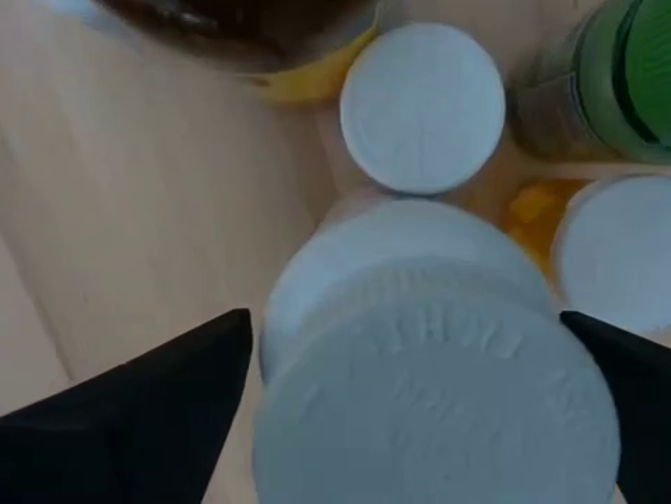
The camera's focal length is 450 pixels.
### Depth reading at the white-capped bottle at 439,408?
Approximately 57 mm

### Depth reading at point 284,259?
Approximately 199 mm

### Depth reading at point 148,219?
Approximately 198 mm

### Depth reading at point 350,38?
Approximately 94 mm

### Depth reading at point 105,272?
Approximately 203 mm

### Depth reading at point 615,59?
Approximately 100 mm

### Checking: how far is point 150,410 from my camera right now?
Approximately 66 mm

